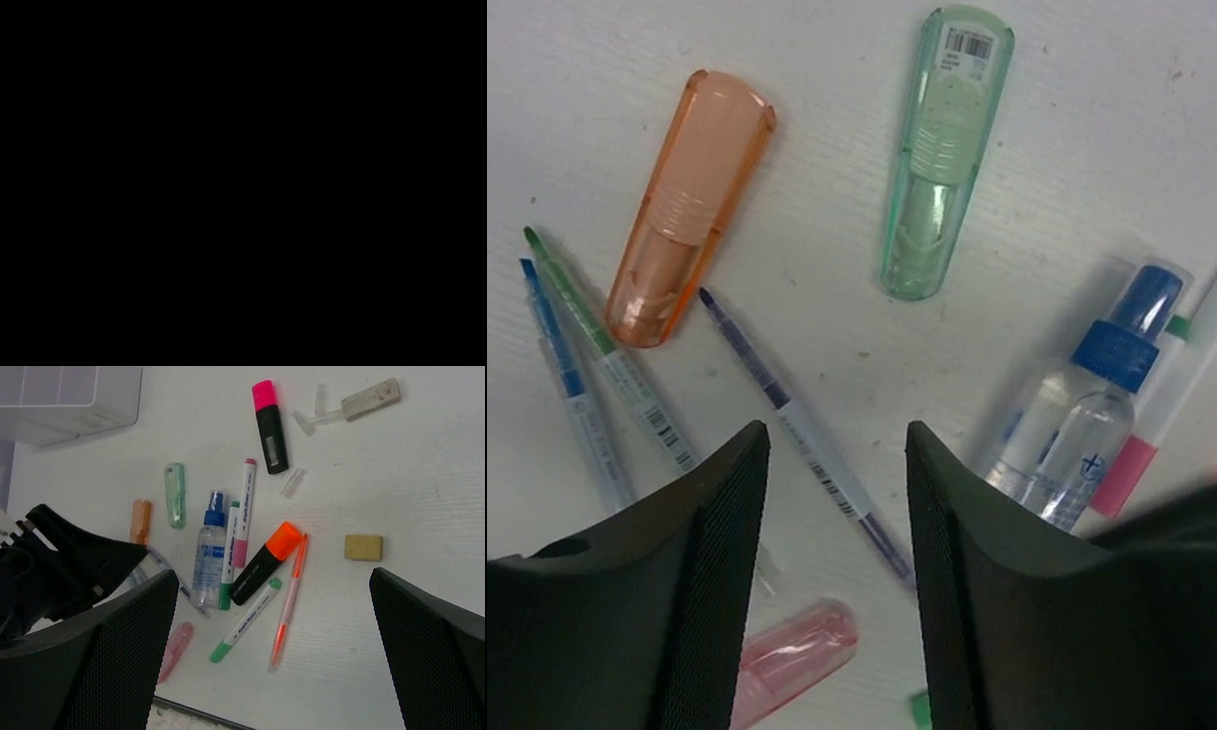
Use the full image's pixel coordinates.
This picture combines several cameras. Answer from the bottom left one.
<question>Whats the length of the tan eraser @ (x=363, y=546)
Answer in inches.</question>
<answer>Probably 1.3 in.</answer>
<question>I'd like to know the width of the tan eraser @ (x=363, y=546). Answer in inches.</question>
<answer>Roughly 0.9 in.</answer>
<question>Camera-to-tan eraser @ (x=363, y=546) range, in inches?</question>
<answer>Roughly 12.5 in.</answer>
